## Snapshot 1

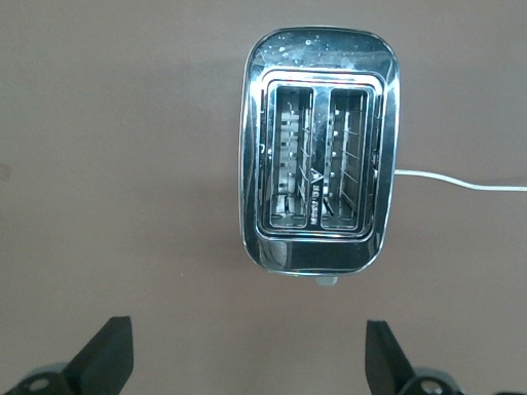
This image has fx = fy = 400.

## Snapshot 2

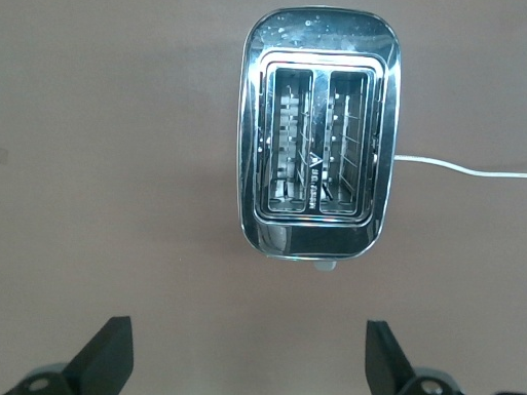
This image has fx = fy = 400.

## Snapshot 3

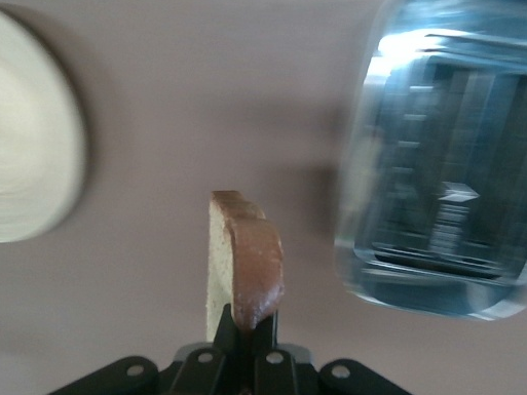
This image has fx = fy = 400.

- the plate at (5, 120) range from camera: 50.8 centimetres
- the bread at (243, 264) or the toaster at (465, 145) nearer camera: the bread
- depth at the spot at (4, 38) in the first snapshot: 55.0 centimetres
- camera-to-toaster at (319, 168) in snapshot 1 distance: 39.6 centimetres
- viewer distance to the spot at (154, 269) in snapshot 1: 61.1 centimetres
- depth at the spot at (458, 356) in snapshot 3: 53.1 centimetres
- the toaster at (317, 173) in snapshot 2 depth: 39.6 centimetres
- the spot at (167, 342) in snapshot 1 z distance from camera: 63.5 centimetres
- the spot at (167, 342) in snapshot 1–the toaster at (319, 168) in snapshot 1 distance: 40.6 centimetres
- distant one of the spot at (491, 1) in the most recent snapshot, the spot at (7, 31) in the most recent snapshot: the spot at (7, 31) in the most recent snapshot
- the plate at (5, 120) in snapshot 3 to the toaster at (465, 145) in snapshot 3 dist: 52.8 centimetres
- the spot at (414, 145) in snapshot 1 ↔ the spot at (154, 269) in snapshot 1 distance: 42.6 centimetres
